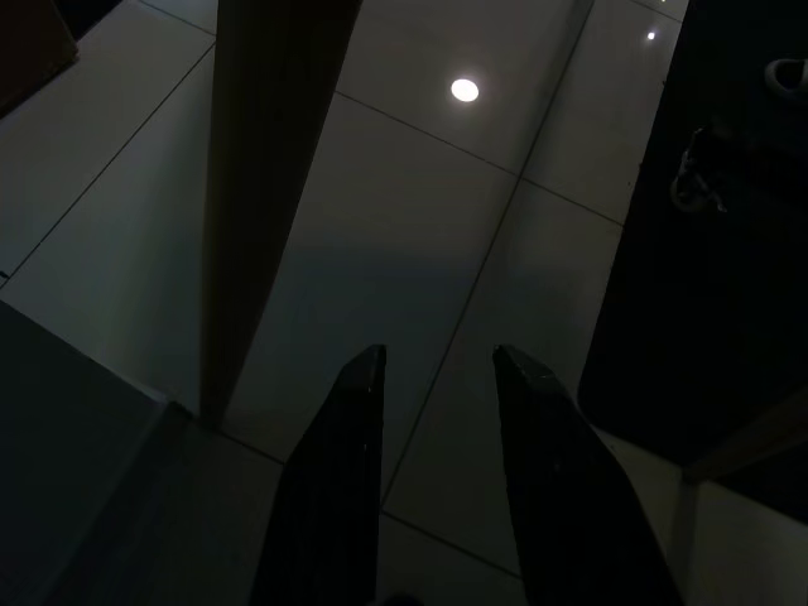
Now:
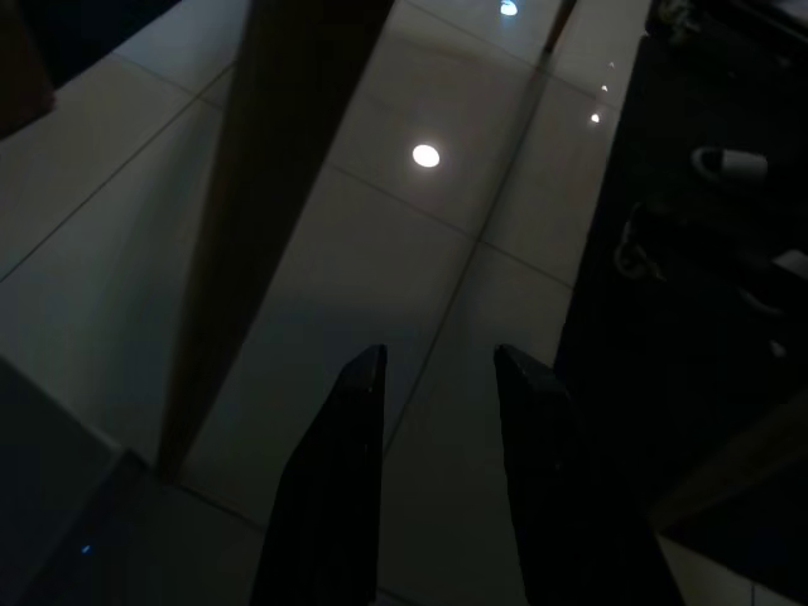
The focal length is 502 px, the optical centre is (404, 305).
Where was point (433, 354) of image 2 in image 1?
[473, 299]
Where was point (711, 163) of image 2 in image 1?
[787, 77]
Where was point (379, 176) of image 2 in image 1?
[412, 112]
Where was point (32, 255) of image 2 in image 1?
[69, 213]
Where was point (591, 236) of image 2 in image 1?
[644, 168]
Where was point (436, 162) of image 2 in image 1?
[475, 96]
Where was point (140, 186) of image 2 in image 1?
[168, 136]
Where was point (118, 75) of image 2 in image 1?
[137, 19]
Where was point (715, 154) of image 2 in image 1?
[793, 66]
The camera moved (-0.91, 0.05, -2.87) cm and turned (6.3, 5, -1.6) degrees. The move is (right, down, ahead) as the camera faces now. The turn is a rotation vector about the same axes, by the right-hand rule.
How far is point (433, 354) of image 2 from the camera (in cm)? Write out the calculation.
In image 1: (473, 299)
Lens distortion: small
Corrected for the turn = (473, 299) rotated by (-6.3, -5, 1.6) degrees = (428, 356)
Shift in x = 428 − 433 = -5 px, too small to triangulate
Depth ≈ 80.0 cm
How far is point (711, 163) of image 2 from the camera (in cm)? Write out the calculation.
In image 1: (787, 77)
Lens distortion: small
Corrected for the turn = (787, 77) rotated by (-6.3, -5, 1.6) degrees = (714, 161)
Shift in x = 714 − 711 = 3 px, too small to triangulate
Depth ≈ 120.6 cm
